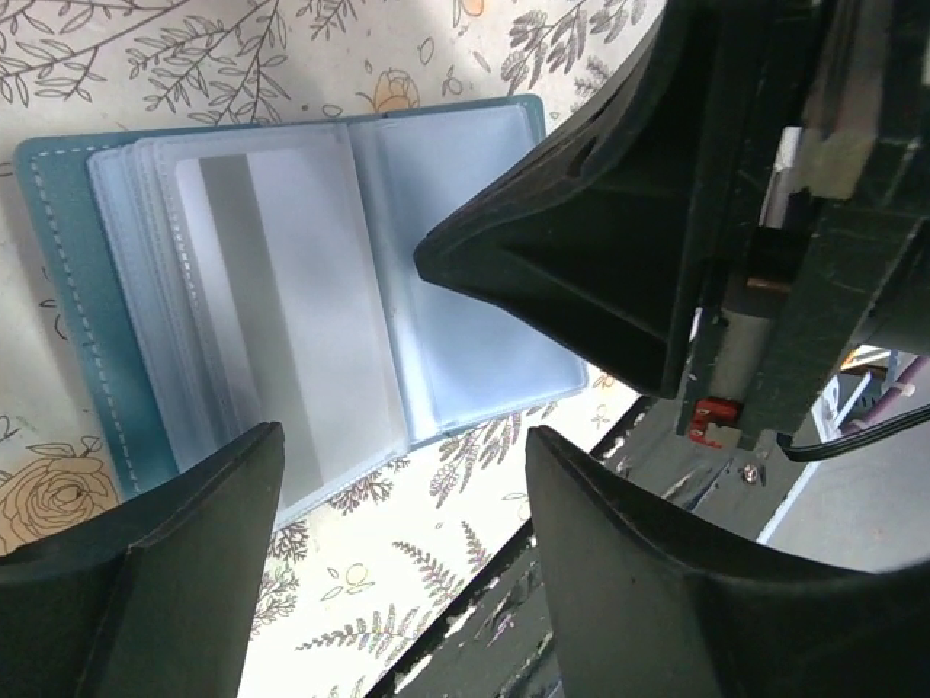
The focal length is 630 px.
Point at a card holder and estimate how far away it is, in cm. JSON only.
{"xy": [250, 229], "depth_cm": 15.0}
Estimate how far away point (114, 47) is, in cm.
14.7
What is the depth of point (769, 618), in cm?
4.9
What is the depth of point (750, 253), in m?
0.105
